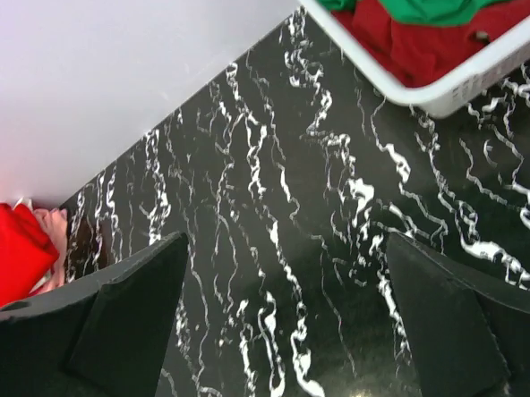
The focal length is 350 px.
- Advance the TCP 4 in along its approach direction: would it remain short of the green cloth at (414, 0)? Return JSON.
- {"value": true}
- Need to know: does aligning with the green cloth at (414, 0) require a leftward move of the jaws? Return JSON.
- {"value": false}
